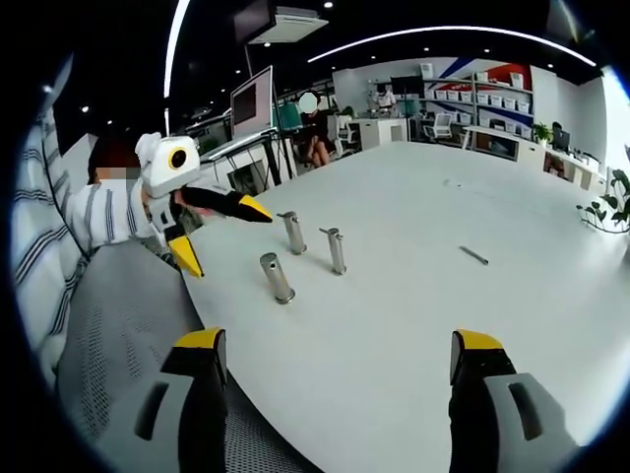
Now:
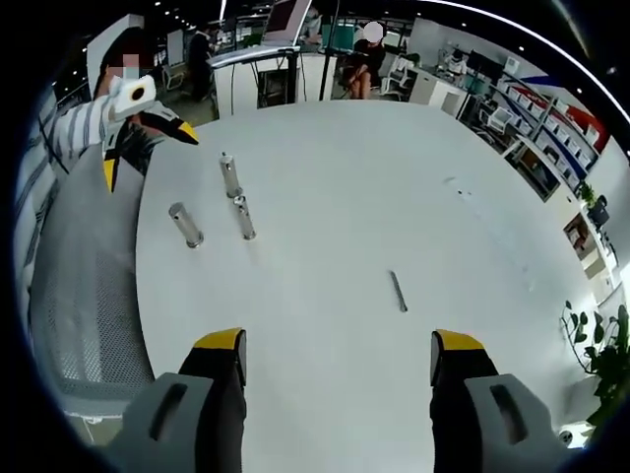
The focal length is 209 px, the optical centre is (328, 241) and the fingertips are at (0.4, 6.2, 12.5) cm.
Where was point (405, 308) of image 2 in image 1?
[486, 262]
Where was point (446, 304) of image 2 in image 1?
[506, 247]
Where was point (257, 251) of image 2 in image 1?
[355, 278]
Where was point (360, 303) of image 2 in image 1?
[457, 272]
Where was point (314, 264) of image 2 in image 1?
[406, 266]
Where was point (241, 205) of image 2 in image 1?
[335, 235]
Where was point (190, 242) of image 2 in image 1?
[282, 299]
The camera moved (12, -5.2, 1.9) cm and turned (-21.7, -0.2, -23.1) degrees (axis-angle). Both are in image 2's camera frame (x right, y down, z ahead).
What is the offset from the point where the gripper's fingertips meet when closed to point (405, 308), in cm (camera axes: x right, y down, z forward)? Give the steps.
Same point in image 1: (486, 262)
Lens distortion: too large to triangulate
Depth ~ 21.9 cm
Right of the camera ~ 8.9 cm
Down from the camera ~ 7.7 cm
Offset = (right, down, depth) - fingertips = (8.9, 7.7, 21.9) - (0.4, 6.2, 12.5) = (8.5, 1.5, 9.4) cm
Would closing now pinch that exact spot? no
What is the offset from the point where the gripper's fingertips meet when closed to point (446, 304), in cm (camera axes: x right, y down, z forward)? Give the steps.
Same point in image 1: (506, 247)
Lens distortion: too large to triangulate
Depth ~ 23.0 cm
Right of the camera ~ 15.2 cm
Down from the camera ~ 8.1 cm
Offset = (right, down, depth) - fingertips = (15.2, 8.1, 23.0) - (0.4, 6.2, 12.5) = (14.8, 1.9, 10.5) cm
Would closing now pinch that exact spot? no
